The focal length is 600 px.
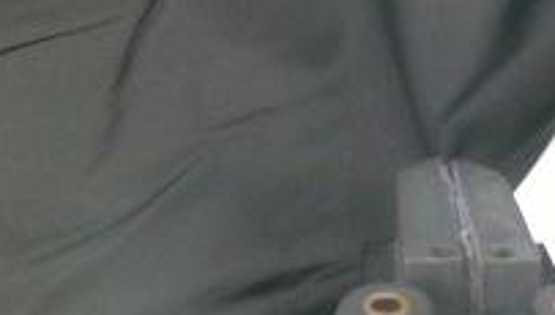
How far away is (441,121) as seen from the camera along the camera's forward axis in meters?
0.125

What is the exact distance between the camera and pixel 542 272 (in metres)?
0.075

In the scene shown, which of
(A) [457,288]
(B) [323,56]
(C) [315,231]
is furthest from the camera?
(B) [323,56]

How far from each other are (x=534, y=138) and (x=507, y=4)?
36mm

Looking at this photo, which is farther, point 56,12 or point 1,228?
point 56,12

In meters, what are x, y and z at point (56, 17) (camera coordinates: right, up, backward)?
(-0.061, 0.039, -0.184)

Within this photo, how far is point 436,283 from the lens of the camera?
0.240 ft

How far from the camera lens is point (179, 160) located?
0.140 metres

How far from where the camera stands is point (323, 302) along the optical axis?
11.1 cm

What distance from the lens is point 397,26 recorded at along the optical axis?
0.477ft

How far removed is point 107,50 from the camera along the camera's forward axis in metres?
0.173

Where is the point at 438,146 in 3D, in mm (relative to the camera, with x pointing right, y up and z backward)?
(34, 2, -123)

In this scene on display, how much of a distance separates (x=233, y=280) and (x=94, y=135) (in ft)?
0.190

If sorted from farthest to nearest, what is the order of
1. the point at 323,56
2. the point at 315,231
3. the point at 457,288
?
1. the point at 323,56
2. the point at 315,231
3. the point at 457,288

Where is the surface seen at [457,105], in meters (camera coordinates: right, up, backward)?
(0.039, 0.011, -0.125)

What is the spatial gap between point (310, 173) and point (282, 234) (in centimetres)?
1.5

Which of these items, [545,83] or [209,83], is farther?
[209,83]

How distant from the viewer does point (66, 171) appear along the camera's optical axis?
5.79 inches

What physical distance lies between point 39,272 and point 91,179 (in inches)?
0.94

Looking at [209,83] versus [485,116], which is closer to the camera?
[485,116]

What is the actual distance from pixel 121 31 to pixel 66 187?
0.052 meters

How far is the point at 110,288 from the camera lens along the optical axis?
0.122 metres

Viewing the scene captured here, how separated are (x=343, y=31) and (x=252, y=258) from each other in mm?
67
